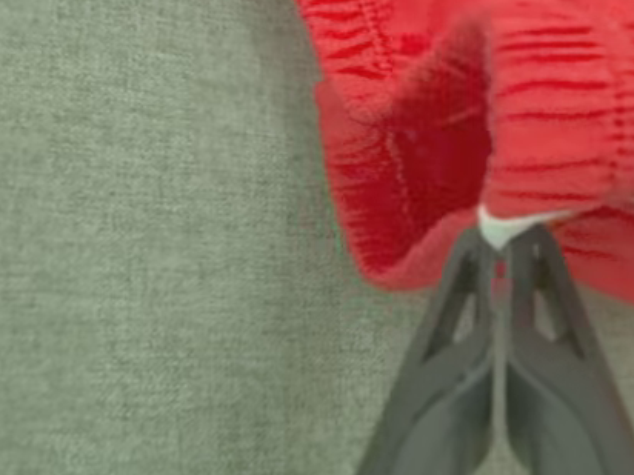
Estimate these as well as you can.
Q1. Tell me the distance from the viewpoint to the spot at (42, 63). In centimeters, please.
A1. I'd say 17.4 centimeters.

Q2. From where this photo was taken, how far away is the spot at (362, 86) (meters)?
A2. The spot at (362, 86) sits about 0.171 meters away.

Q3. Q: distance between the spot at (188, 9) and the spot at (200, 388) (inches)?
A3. Estimated: 3.4 inches.

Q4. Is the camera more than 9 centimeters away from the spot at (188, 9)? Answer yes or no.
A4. yes

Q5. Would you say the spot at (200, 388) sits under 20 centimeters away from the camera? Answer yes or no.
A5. yes

